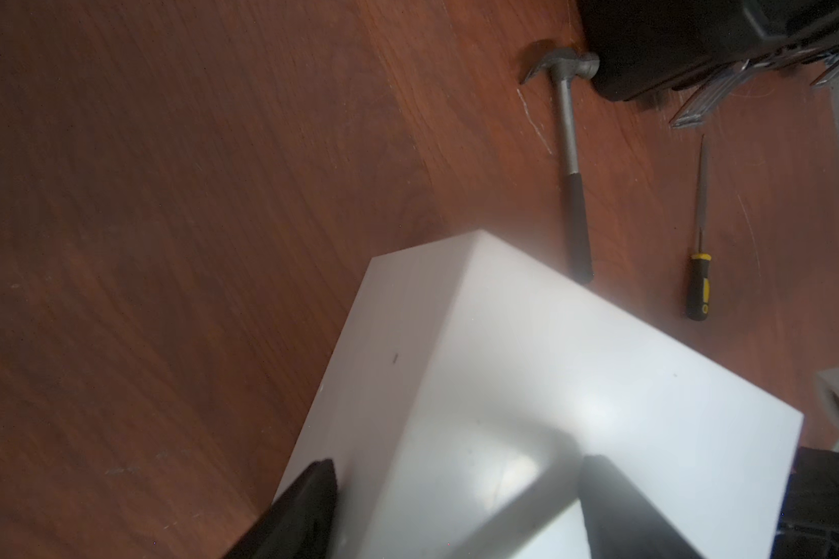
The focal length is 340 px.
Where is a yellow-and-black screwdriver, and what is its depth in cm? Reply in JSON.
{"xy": [699, 287], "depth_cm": 32.9}
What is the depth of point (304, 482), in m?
0.080
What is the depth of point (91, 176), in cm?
15.7
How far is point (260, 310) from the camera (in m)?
0.186
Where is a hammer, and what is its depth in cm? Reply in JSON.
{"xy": [564, 63], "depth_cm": 25.3}
